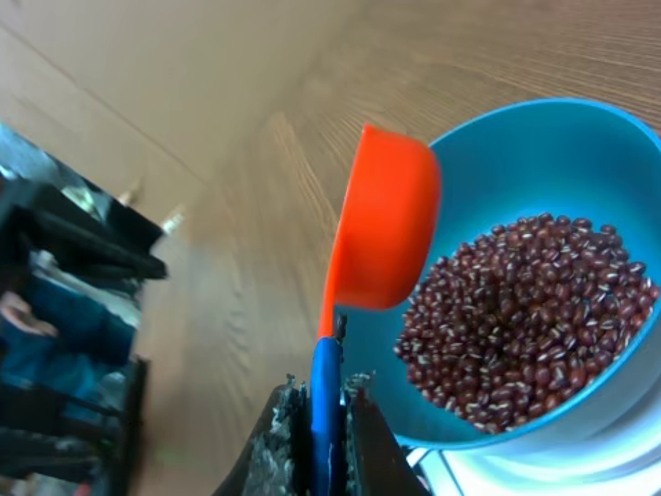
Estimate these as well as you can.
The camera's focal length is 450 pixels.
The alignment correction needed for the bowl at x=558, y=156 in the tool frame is eleven centimetres right and two centimetres up.
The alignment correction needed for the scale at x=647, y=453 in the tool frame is twelve centimetres right and seven centimetres down.
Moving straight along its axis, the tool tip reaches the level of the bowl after fifteen centimetres.
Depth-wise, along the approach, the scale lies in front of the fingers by five centimetres.
